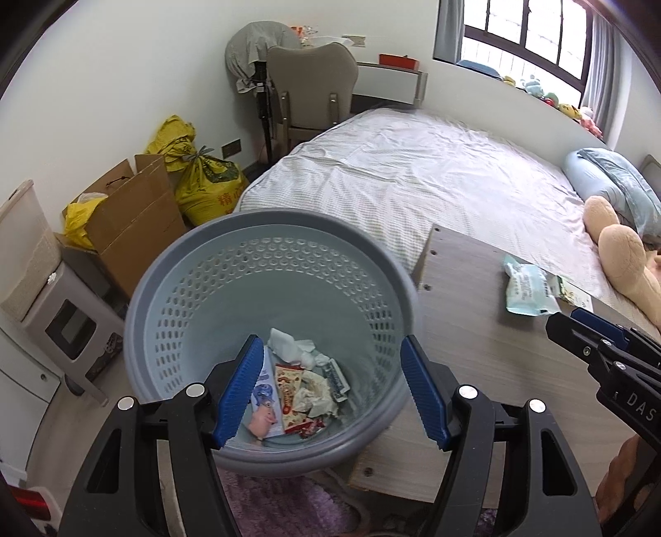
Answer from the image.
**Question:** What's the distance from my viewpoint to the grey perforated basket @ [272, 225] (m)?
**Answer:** 0.288

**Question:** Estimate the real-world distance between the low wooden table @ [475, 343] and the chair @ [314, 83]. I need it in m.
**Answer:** 1.233

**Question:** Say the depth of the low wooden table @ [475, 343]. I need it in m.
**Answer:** 0.208

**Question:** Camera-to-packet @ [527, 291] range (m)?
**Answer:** 0.208

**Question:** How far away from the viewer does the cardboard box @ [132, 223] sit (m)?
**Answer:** 0.667

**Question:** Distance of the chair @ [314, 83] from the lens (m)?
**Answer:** 0.918

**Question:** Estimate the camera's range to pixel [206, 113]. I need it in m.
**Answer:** 1.036

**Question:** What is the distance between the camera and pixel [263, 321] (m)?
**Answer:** 0.391

